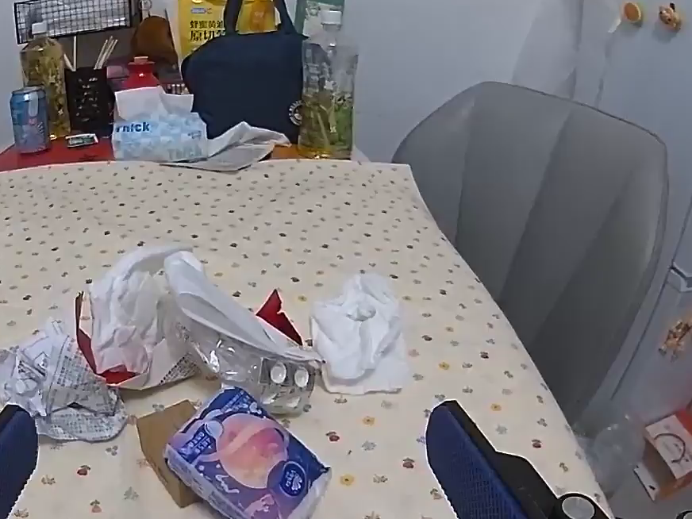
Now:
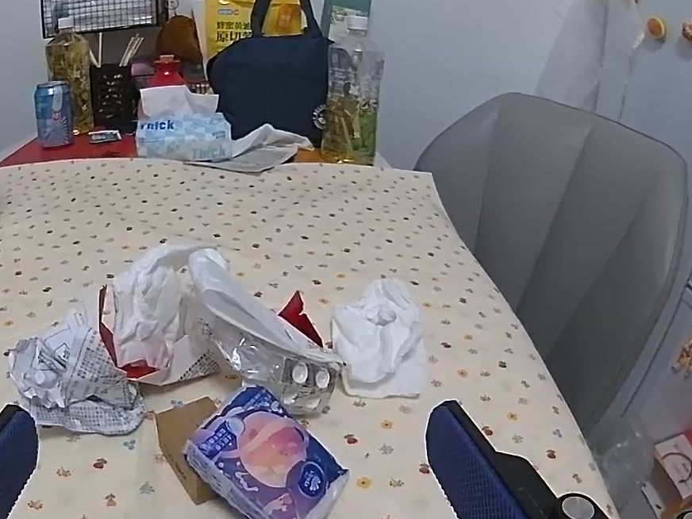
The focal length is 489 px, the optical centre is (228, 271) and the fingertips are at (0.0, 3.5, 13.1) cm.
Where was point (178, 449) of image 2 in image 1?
[159, 454]
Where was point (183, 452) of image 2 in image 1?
[164, 457]
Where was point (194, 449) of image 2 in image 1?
[174, 454]
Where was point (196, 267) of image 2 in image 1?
[171, 270]
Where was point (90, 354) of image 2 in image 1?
[68, 362]
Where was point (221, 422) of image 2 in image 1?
[199, 426]
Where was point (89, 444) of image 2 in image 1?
[72, 450]
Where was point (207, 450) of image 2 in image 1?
[186, 454]
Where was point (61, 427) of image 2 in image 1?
[44, 435]
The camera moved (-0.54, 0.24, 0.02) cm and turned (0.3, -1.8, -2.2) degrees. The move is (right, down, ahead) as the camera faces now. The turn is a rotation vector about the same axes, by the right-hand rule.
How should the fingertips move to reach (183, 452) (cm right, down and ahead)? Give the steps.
Same point in image 1: (164, 457)
Lens distortion: too large to triangulate
Depth ≈ 20.9 cm
Right of the camera ≈ -2.0 cm
Down from the camera ≈ 8.2 cm
Offset = (right, down, depth) - fingertips = (-2.0, 8.2, 20.9) - (0.0, 3.5, 13.1) = (-2.0, 4.7, 7.8) cm
Between the fingers? no
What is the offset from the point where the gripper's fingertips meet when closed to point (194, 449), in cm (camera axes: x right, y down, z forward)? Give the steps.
Same point in image 1: (174, 454)
Lens distortion: too large to triangulate
Depth ≈ 20.2 cm
Right of the camera ≈ -1.4 cm
Down from the camera ≈ 7.7 cm
Offset = (right, down, depth) - fingertips = (-1.4, 7.7, 20.2) - (0.0, 3.5, 13.1) = (-1.4, 4.2, 7.1) cm
Between the fingers? no
